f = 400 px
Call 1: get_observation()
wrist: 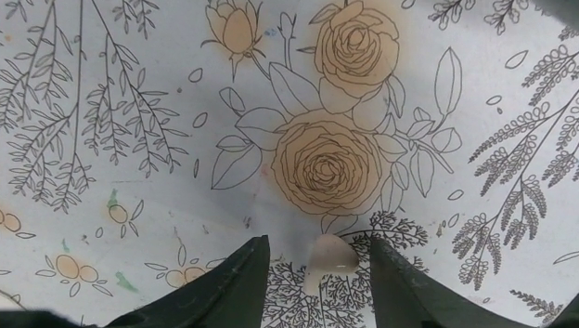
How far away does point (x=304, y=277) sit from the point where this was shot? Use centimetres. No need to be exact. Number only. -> 16
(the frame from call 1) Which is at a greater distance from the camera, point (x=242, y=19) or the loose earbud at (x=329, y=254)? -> loose earbud at (x=329, y=254)
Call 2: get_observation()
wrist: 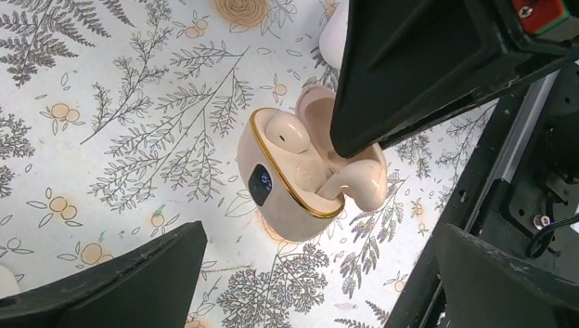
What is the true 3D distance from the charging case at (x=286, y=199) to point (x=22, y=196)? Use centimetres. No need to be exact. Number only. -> 19
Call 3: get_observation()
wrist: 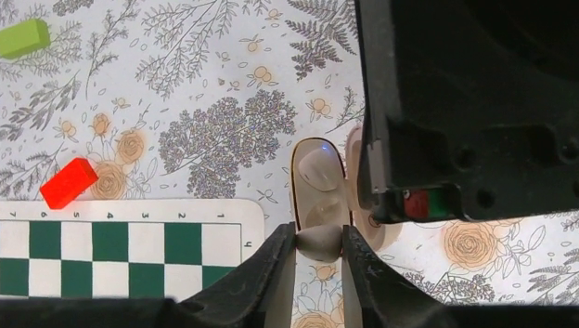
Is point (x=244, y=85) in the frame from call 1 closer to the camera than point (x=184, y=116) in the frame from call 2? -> Yes.
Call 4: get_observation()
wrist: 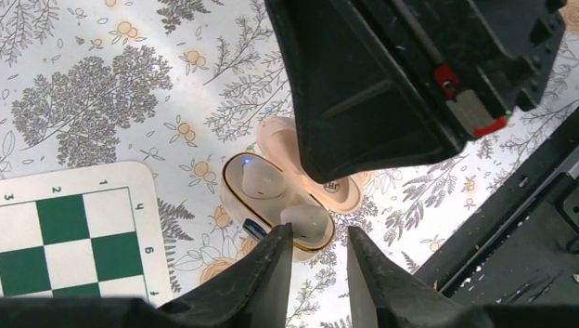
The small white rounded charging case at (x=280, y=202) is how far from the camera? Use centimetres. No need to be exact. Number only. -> 16
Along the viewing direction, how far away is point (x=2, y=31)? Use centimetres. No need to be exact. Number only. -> 35
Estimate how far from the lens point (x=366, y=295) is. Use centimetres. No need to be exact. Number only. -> 8
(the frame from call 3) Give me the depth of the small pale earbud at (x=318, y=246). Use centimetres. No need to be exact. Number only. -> 16
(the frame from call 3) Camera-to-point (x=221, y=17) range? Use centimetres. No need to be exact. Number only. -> 37
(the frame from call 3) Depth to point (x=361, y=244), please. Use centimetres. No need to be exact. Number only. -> 12
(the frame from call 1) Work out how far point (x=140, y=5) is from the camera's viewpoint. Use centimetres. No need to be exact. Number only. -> 13
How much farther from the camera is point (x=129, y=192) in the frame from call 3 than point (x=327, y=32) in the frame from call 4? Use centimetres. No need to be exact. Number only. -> 27
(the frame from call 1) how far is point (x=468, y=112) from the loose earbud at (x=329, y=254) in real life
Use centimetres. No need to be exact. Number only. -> 7
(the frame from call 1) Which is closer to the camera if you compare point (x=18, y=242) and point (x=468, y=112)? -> point (x=468, y=112)
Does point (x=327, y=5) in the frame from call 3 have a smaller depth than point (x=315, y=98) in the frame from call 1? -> No.
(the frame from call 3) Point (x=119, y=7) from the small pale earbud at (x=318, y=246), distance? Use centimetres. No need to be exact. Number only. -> 34
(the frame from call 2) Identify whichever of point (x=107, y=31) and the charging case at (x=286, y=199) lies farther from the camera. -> point (x=107, y=31)
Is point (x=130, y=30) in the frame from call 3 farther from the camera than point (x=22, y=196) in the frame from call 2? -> Yes.
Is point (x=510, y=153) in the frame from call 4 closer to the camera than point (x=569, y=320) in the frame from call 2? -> No.
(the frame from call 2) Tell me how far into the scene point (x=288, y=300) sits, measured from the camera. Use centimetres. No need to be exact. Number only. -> 28
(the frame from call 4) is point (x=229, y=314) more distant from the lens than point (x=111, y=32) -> No.
